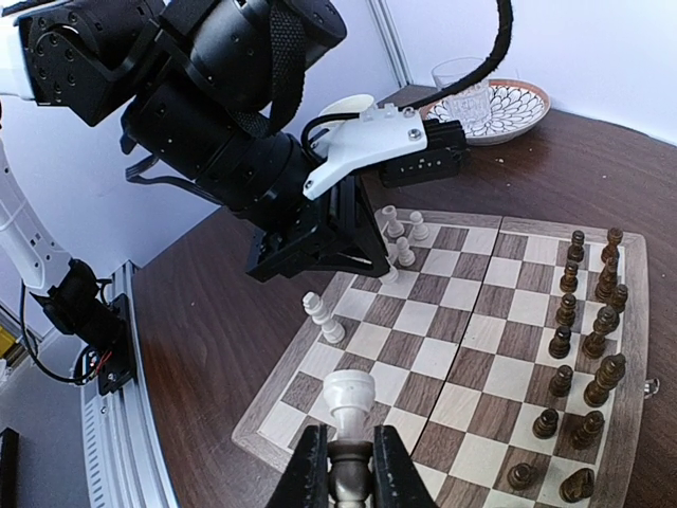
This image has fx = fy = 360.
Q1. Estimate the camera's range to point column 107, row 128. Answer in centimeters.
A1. I'd estimate 51.3 centimeters.

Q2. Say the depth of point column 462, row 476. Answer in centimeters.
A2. It's about 18.4 centimeters away.

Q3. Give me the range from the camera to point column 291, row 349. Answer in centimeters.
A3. About 30.9 centimeters from the camera.

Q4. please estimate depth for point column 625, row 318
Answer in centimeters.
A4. I'd estimate 20.8 centimeters.

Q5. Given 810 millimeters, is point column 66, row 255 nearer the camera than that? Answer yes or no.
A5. Yes.

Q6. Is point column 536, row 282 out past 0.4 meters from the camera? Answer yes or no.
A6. No.

